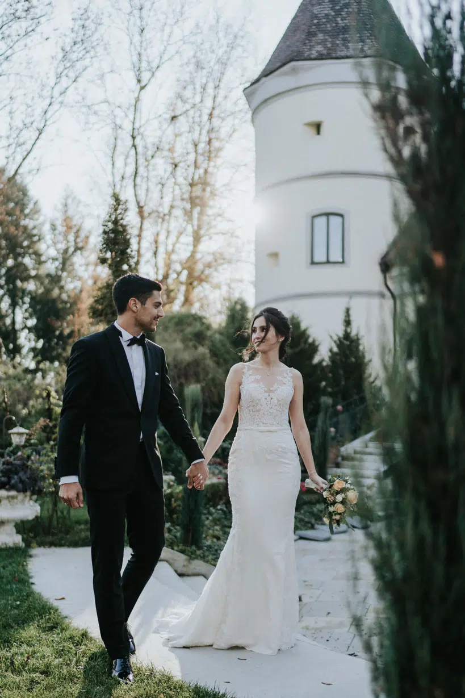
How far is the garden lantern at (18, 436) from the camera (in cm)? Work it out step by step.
Edge pixels: (8, 432), (29, 432)
True size ≈ 29.3 cm
Size in pixels = 29 - 8 = 21 px
Focal length ≈ 700 px
Distance = focal length · true size / size in pixels = 700 · 29.3 / 21 = 976.7 cm
